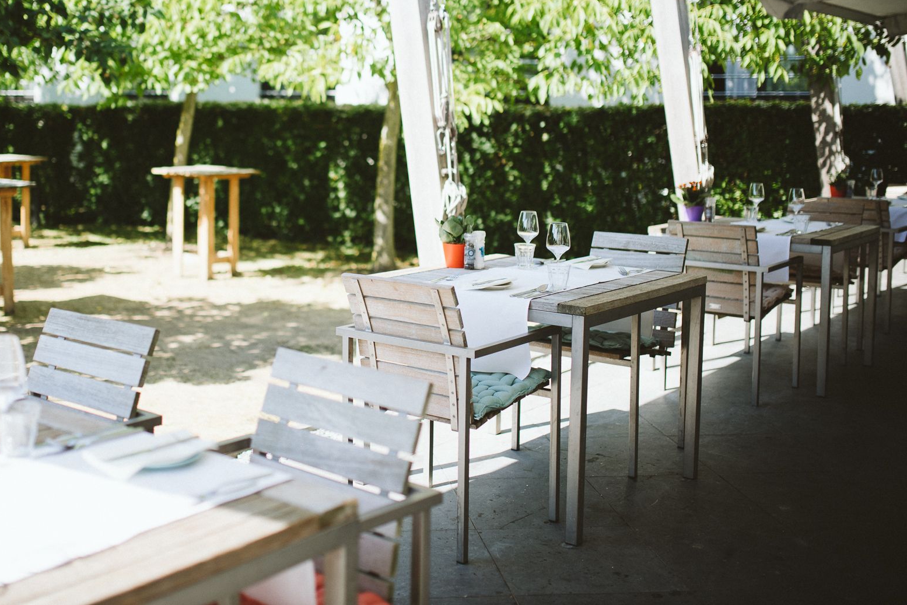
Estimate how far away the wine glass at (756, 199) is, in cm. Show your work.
Edge pixels: (758, 182), (752, 220)
Physical span ≈ 21.5 cm
Apparent span = √((758 - 752)² + (220 - 182)²) = 38 px
Focal length ≈ 1160 px
Distance from the camera = focal length · physical span / apparent span = 1160 · 21.5 / 38 = 656.3 cm
